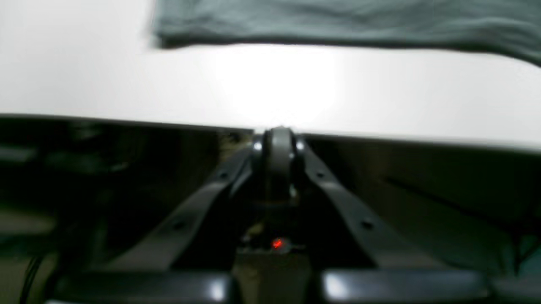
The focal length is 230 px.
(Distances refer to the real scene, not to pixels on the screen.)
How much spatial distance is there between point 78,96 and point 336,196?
0.22 metres

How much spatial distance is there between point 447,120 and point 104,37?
287 millimetres

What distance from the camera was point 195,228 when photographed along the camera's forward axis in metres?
0.06

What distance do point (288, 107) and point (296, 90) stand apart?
0.054ft

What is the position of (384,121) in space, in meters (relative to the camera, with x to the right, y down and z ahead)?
(0.080, -0.024, 0.167)

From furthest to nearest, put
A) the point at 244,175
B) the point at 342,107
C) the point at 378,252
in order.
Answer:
1. the point at 342,107
2. the point at 244,175
3. the point at 378,252

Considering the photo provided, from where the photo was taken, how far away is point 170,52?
0.630 ft

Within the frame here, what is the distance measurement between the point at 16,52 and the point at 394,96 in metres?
0.33

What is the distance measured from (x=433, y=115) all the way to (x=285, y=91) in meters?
0.11

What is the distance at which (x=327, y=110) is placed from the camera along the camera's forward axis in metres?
0.17

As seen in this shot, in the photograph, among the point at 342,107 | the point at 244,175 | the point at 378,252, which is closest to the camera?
the point at 378,252

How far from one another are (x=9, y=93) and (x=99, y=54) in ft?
0.26

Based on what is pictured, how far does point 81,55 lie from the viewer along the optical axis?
0.19 metres

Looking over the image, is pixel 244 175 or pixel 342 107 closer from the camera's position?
pixel 244 175

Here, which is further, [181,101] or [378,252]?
[181,101]

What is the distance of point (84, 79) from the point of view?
18.7 cm

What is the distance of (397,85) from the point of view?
175 millimetres

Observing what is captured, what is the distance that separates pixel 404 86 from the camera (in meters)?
0.17

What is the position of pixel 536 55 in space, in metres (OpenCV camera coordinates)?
(0.206, -0.078, 0.175)

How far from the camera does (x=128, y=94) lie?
18.1 cm

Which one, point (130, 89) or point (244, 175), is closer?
point (244, 175)

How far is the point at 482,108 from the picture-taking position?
0.17 metres

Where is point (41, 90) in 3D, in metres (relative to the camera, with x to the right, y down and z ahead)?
(-0.193, -0.053, 0.186)
